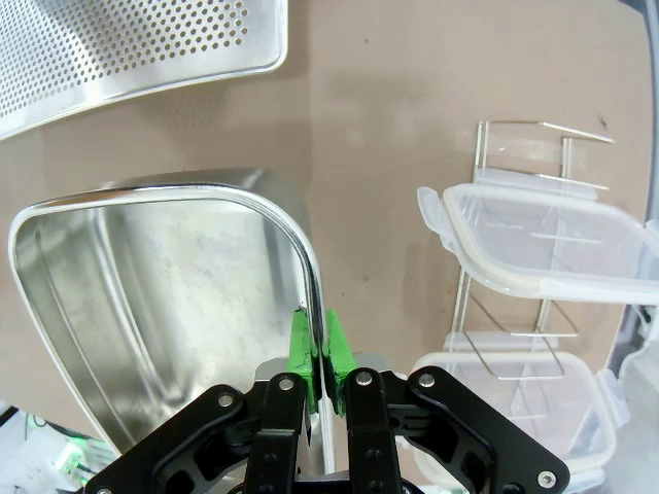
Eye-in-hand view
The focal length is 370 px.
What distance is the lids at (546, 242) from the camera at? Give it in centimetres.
I'd estimate 31 cm.

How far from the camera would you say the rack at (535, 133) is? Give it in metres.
I'd say 0.29 m.

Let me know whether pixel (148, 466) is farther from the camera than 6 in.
no

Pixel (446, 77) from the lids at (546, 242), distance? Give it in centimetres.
The distance is about 18 cm.

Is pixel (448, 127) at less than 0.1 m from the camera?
no

